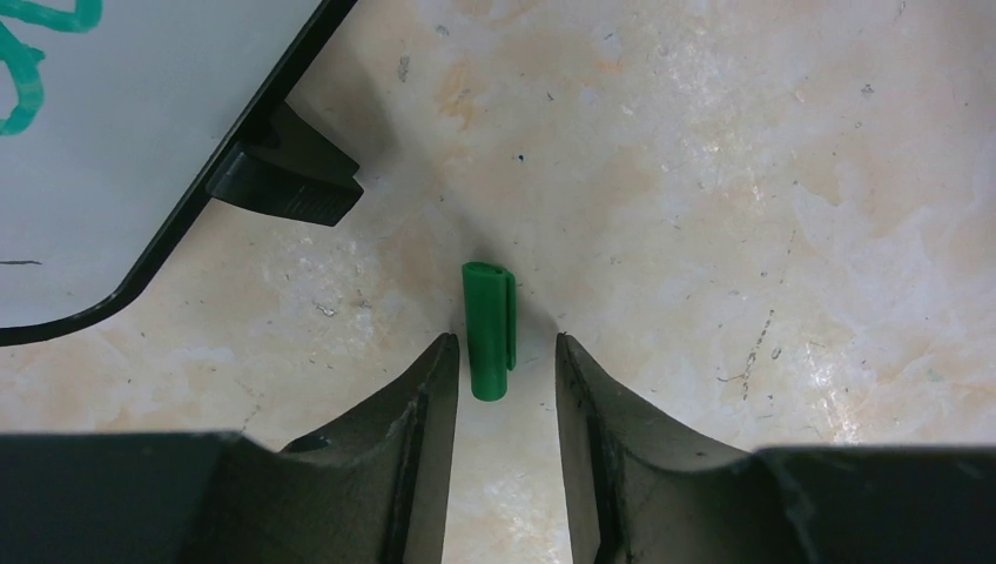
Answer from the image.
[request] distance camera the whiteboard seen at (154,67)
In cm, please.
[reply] 8.7 cm
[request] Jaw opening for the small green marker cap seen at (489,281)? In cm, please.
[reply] 1.4 cm
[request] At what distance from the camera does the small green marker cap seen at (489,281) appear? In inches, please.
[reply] 5.4 in
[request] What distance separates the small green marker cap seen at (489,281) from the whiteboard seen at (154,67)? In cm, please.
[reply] 8.4 cm
